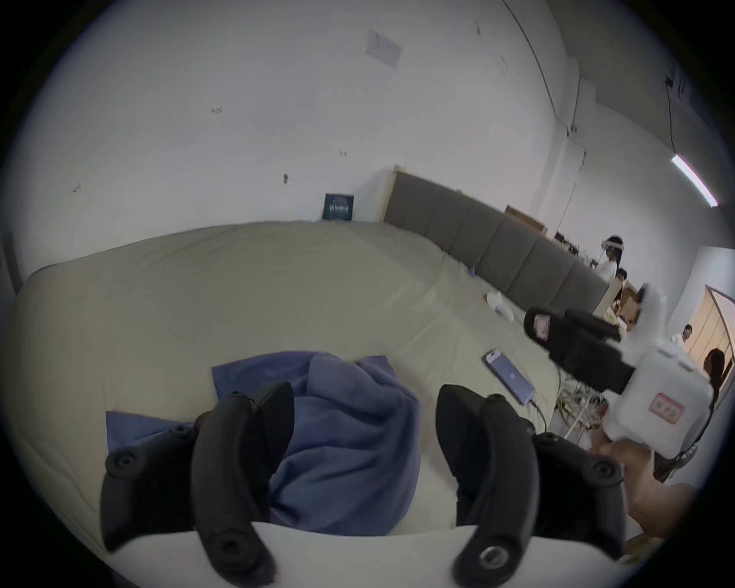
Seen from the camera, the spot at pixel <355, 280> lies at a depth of 60.8 cm.
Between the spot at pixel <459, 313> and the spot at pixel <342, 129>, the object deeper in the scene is the spot at pixel <342, 129>.
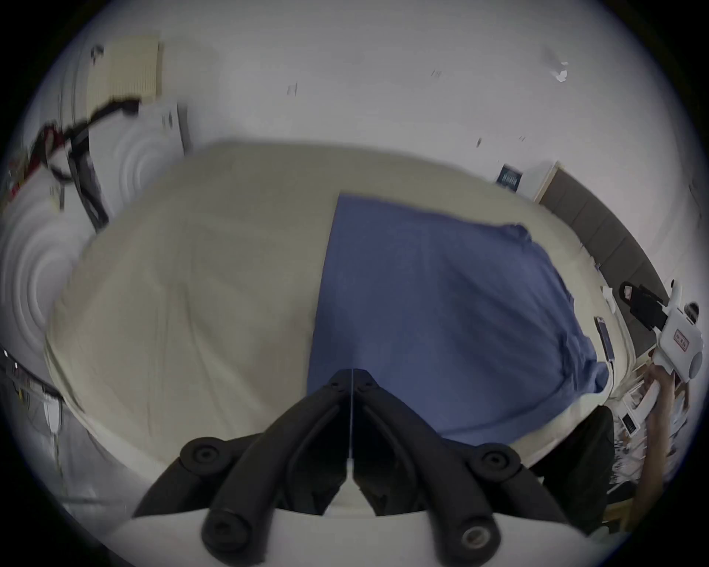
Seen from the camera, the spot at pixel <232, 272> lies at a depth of 27.3 cm.
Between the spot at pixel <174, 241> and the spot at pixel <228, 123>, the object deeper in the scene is the spot at pixel <228, 123>.
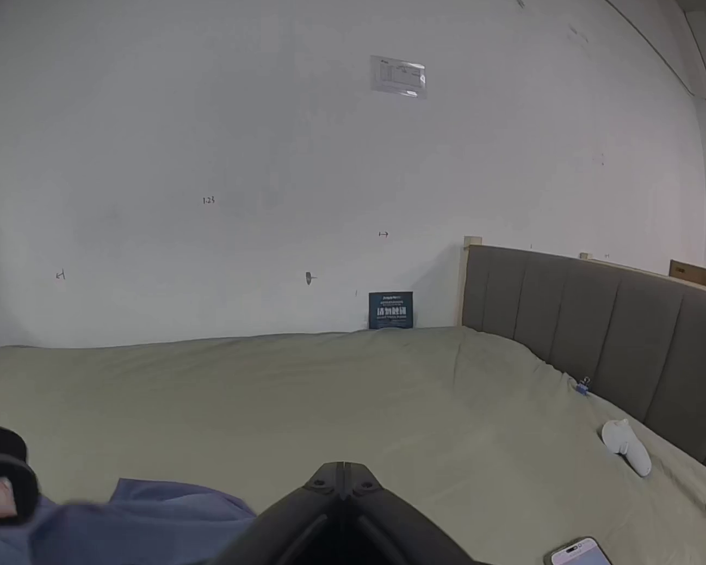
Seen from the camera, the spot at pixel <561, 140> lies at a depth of 125.3 cm.
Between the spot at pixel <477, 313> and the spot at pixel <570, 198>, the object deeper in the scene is the spot at pixel <570, 198>.
